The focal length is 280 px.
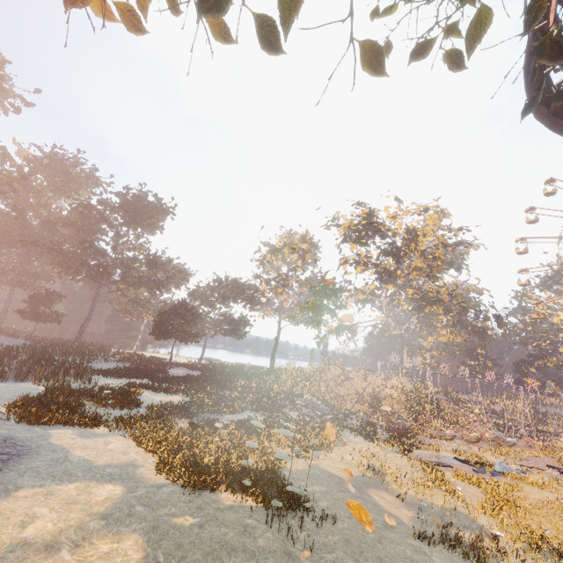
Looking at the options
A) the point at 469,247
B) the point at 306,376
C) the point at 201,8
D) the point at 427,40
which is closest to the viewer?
the point at 201,8

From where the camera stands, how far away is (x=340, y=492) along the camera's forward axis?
10.7 metres

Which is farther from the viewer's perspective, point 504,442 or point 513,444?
point 504,442

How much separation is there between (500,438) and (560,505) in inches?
810

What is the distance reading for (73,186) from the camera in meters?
53.0

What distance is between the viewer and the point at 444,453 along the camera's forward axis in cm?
2208

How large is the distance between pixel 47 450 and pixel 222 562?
7.48 m

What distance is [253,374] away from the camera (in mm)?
40781

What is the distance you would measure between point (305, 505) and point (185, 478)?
3751mm

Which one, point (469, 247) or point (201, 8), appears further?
point (469, 247)

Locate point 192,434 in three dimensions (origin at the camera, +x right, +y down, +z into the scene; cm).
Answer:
(-420, 718, 1324)

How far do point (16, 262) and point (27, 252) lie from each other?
24.0 feet

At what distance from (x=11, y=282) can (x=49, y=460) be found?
211 ft

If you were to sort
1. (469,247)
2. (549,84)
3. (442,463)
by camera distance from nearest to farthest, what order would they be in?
(549,84) < (442,463) < (469,247)

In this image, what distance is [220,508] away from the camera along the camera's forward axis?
7.92 metres

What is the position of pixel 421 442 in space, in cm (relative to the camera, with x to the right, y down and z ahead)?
(1214, 1389, 2436)

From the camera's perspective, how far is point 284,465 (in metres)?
11.7

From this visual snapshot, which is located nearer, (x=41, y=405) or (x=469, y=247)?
(x=41, y=405)

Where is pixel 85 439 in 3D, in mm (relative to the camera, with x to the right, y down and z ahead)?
(-7605, 6135, 10938)

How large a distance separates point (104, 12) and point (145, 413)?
16.2 meters

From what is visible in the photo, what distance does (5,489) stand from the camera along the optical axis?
7117 mm

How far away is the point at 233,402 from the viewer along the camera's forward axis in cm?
2198

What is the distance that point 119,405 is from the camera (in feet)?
51.0
